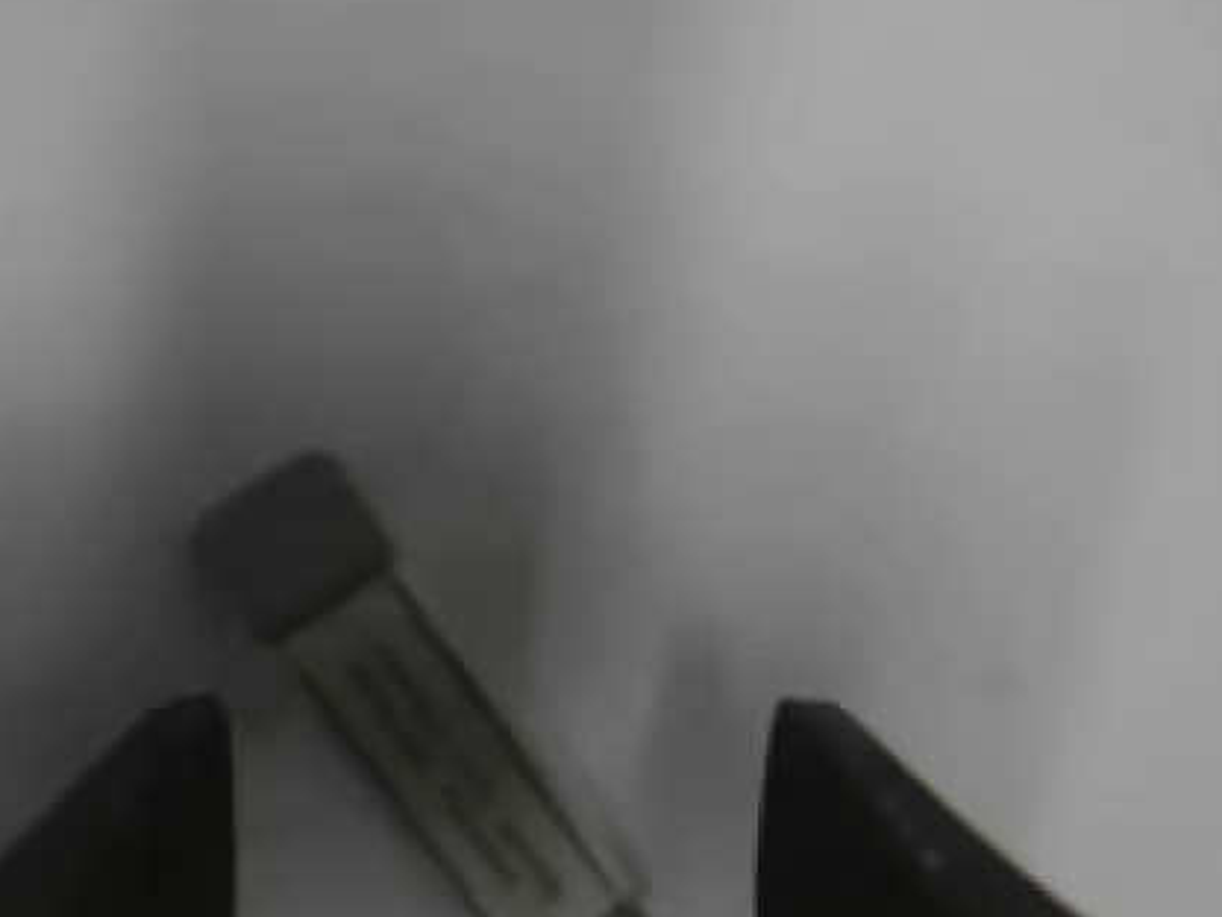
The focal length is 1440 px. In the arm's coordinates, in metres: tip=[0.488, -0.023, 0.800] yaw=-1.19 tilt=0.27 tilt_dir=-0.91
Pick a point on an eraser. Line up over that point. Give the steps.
Eraser: pixel (421, 768)
Going straight down, the gripper lands at: (428, 673)
Offset right in the image ≈ -0.001 m
Offset up in the image ≈ -0.009 m
Image right, in the arm's axes = (cos(yaw), sin(yaw)) = (cos(-1.19), sin(-1.19)) = (0.372, -0.928)
Image up, in the arm's axes = (-sin(yaw), cos(yaw)) = (0.928, 0.372)
Move = offset right * image right + offset up * image up = -0.001 * (0.372, -0.928) + (-0.009) * (0.928, 0.372) = (-0.009, -0.002) m
Goal = tip + move = (0.488, -0.023) + (-0.009, -0.002) = (0.479, -0.025) m
Length of the move = sqrt((-0.009)^2 + (-0.002)^2) = 0.009 m
Lined up to begin with (within 0.02 m)? 0.009 < 0.02, so yes
